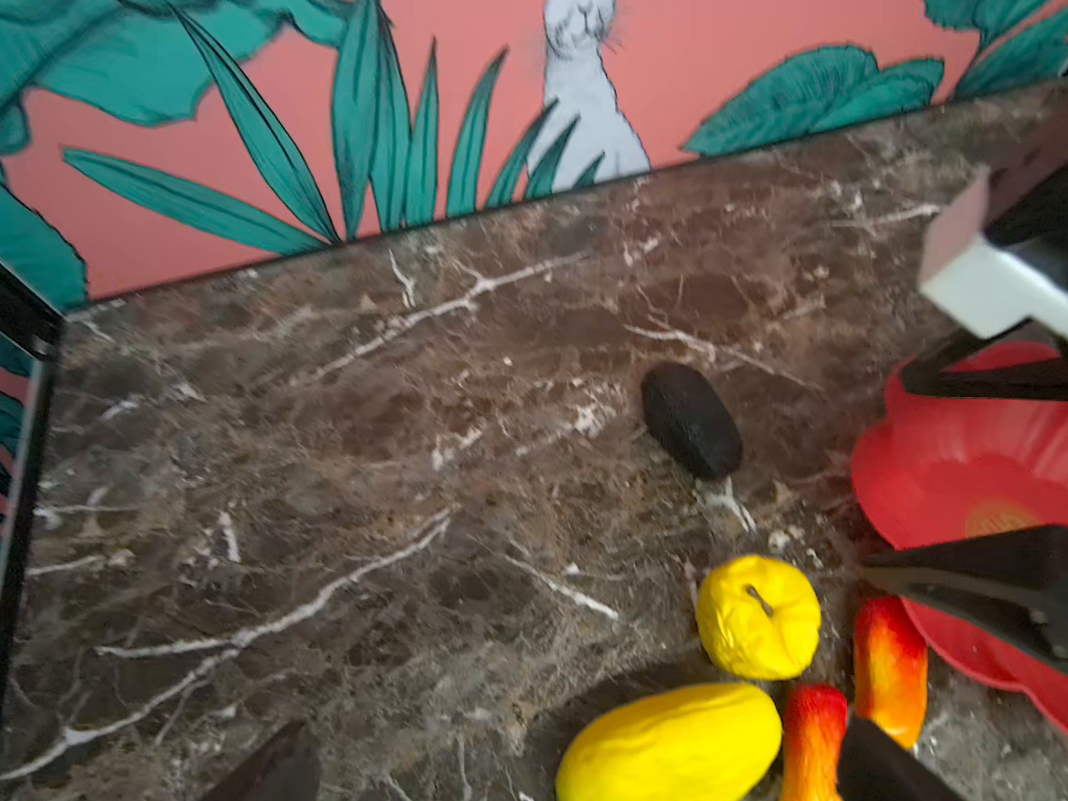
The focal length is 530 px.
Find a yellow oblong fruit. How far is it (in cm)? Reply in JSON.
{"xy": [665, 762], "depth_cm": 27.0}
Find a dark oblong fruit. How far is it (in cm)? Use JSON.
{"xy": [686, 415], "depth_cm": 37.4}
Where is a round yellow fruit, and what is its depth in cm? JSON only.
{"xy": [759, 605], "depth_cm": 30.0}
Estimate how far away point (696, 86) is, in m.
0.52
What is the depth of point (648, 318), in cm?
47.1
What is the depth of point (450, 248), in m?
0.52
